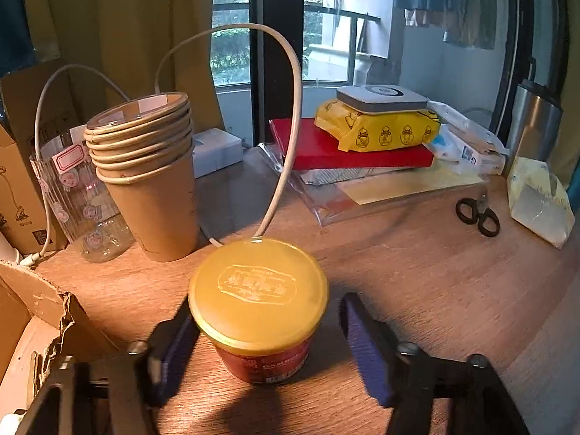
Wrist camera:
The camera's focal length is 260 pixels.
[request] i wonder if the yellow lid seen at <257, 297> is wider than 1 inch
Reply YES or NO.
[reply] YES
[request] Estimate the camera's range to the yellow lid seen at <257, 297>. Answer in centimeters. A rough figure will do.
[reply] 10 centimeters
